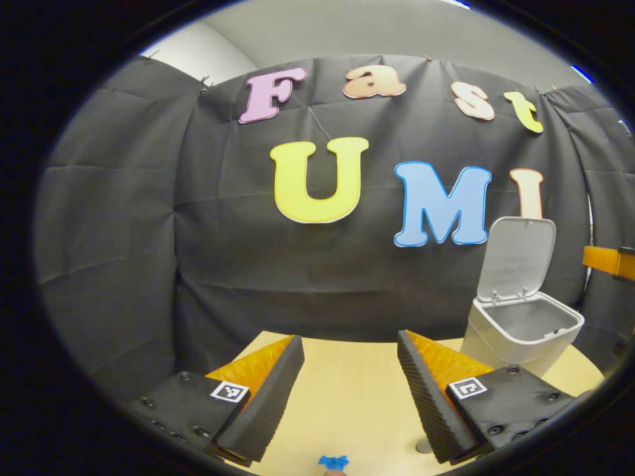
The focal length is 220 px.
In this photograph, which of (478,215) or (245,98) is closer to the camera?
(478,215)

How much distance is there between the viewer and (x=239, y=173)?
775 mm

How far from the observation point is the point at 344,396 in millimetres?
391

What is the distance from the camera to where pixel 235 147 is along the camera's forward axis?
77.4cm

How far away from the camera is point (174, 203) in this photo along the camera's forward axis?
2.780 feet

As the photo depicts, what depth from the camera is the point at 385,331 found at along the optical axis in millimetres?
699

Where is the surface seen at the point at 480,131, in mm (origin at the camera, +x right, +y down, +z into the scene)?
(577, -460, 506)

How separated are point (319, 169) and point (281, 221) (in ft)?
0.819

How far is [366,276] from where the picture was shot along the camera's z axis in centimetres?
69.7

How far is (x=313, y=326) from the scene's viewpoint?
0.754m

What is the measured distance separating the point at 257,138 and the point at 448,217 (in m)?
0.798

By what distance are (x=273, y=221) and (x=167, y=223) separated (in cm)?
56.4

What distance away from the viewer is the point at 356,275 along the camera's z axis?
0.705 meters

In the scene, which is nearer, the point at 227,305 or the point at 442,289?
the point at 442,289

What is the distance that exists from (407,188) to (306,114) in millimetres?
506

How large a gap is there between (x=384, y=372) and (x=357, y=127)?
36.08 inches

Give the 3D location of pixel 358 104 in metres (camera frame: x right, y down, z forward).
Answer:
(0.130, -0.565, 0.628)

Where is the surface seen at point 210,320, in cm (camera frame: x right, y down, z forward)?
(-53.4, 43.8, 85.6)

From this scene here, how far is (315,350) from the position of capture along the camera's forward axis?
62.6cm

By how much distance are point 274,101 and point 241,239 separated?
67.9 cm

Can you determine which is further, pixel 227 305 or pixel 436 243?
pixel 227 305
